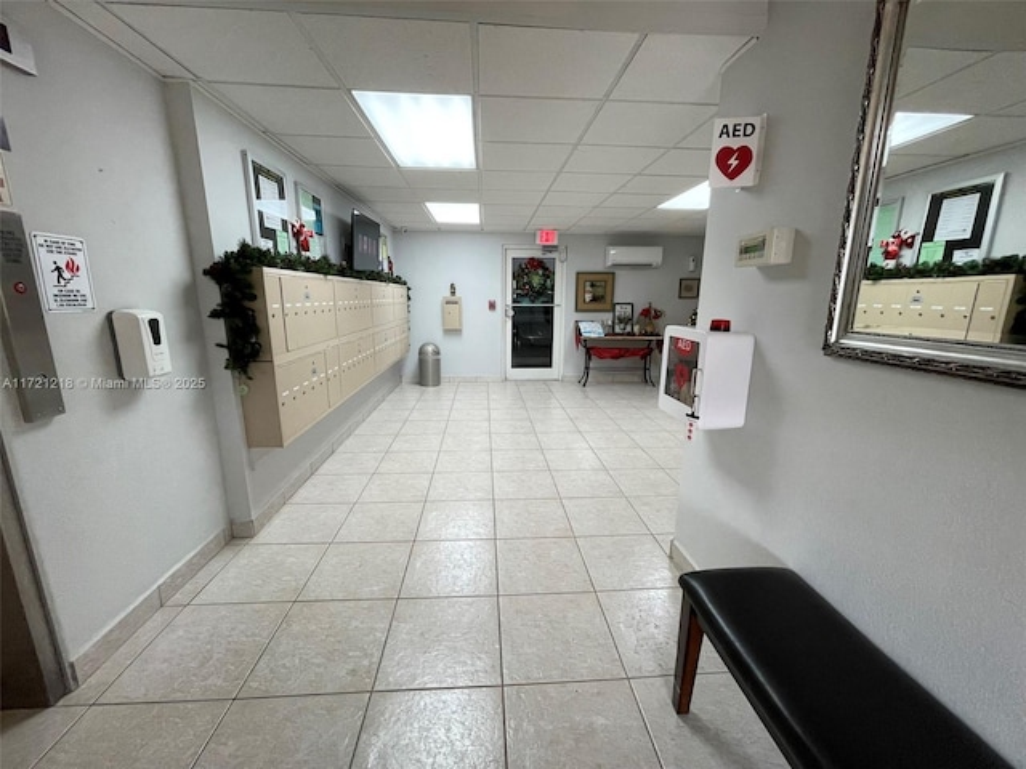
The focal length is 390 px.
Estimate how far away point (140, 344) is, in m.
1.63
